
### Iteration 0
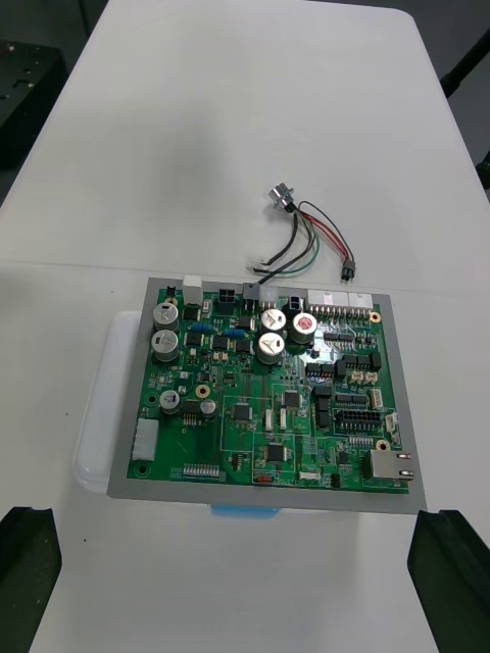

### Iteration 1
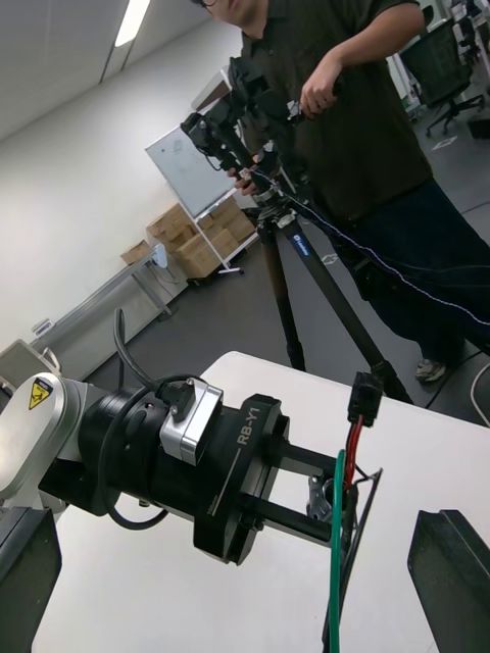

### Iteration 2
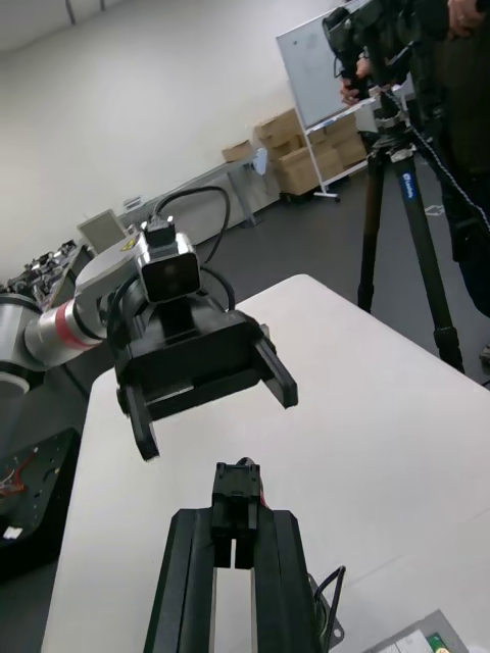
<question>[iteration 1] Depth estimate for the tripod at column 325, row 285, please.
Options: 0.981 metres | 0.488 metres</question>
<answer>0.981 metres</answer>
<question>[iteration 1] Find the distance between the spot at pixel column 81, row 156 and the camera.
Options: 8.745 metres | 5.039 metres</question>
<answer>5.039 metres</answer>
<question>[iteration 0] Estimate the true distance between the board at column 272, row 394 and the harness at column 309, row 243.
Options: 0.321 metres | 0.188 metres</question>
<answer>0.321 metres</answer>
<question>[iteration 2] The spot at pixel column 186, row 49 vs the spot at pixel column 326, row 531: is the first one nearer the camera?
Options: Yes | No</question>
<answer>No</answer>
